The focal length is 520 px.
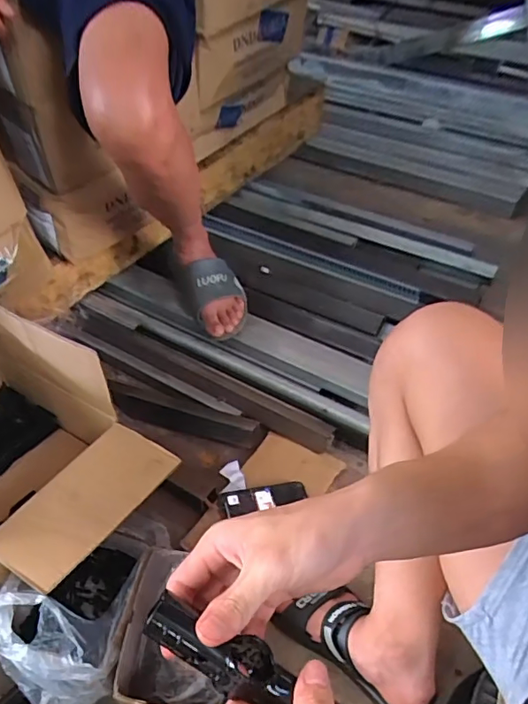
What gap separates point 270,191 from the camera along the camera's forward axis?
142.4cm

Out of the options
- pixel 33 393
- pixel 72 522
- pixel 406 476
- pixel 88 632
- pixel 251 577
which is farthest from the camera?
pixel 33 393

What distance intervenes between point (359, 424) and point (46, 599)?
572 mm

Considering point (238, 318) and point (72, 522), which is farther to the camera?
point (238, 318)

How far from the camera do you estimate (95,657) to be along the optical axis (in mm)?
536

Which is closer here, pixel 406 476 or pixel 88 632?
pixel 406 476

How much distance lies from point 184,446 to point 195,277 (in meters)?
0.305

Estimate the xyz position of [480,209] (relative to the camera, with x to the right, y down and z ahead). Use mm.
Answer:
(509, -293, 1523)

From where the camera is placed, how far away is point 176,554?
65.2cm

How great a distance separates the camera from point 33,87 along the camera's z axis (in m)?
0.868

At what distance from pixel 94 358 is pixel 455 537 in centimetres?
52.2

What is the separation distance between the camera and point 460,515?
1.175 feet

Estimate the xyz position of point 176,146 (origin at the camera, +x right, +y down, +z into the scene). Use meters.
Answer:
(-0.116, -0.227, 0.732)

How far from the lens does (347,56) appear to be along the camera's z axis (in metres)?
2.057

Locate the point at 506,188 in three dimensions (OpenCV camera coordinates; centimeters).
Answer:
(57.9, -34.4, 157.0)

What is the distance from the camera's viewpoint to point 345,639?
59.5 cm

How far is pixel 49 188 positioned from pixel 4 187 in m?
0.136

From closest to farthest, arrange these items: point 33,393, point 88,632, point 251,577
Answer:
point 251,577
point 88,632
point 33,393

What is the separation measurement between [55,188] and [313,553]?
897mm

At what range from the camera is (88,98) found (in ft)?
2.223

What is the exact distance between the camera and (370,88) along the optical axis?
197.2 centimetres

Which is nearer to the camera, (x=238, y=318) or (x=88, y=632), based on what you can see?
(x=88, y=632)

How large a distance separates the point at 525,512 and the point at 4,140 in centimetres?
100.5
